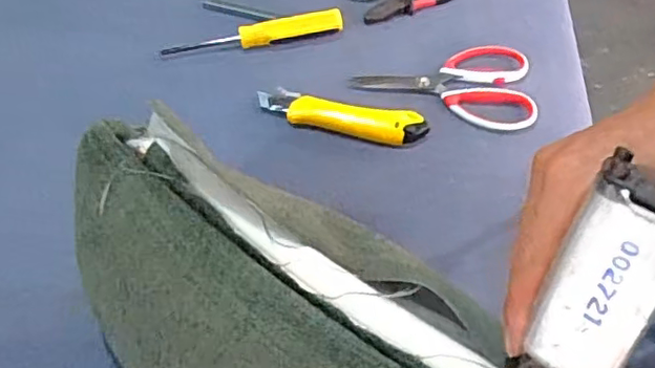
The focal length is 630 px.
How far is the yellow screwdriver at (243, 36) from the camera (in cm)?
69.2
